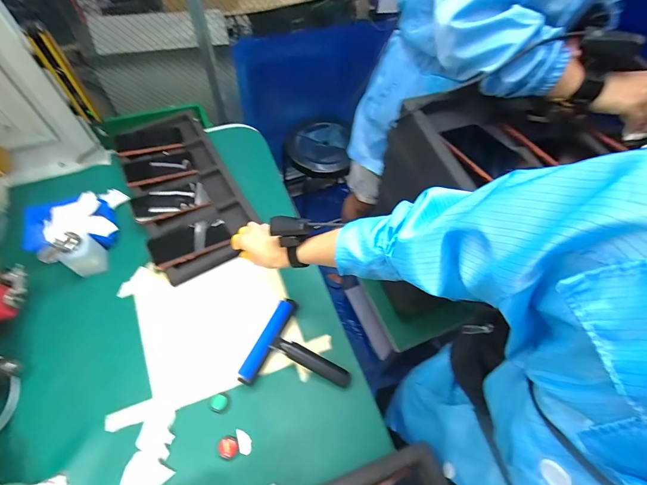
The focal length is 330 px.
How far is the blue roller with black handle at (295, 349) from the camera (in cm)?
59.5
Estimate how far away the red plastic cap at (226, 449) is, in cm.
53.4
